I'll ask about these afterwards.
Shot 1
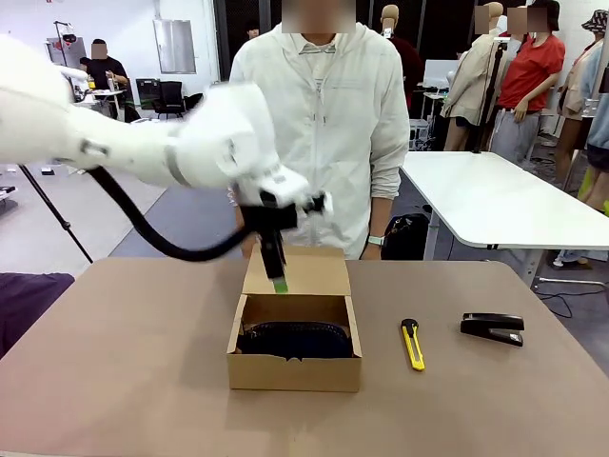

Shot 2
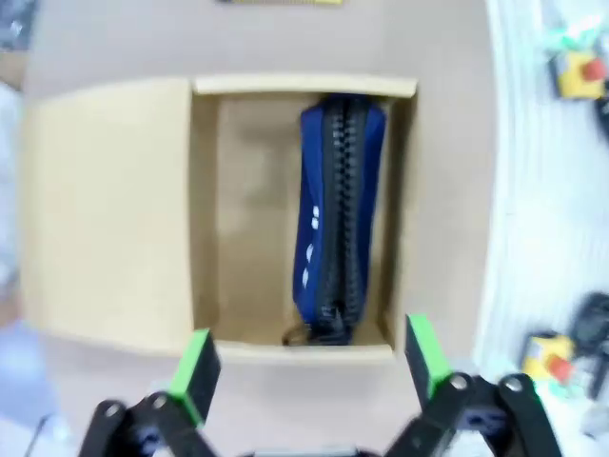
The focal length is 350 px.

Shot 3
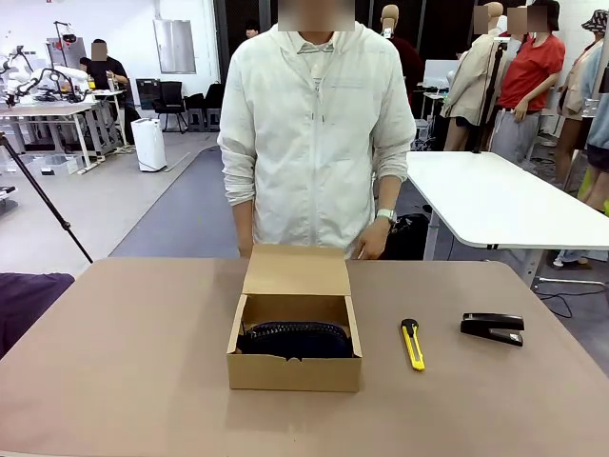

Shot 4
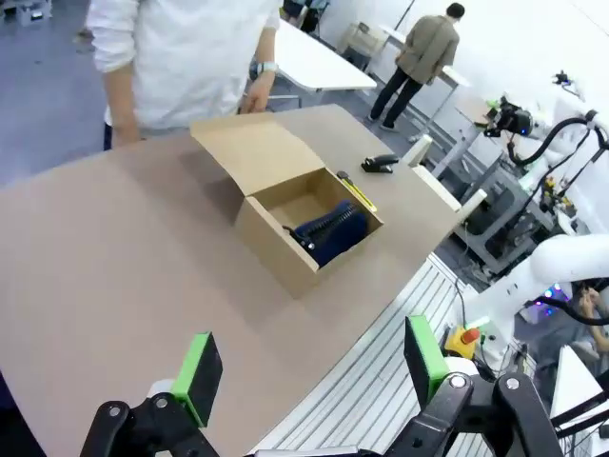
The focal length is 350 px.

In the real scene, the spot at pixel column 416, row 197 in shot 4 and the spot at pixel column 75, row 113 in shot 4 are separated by 2.11 meters, point to point.
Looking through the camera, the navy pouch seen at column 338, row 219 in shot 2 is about 0.26 meters away.
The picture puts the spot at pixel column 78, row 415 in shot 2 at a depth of 0.39 meters.
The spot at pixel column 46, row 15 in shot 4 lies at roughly 2.43 meters from the camera.
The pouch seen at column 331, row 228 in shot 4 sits 0.62 meters from the camera.
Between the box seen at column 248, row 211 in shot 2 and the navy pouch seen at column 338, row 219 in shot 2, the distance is 0.12 meters.
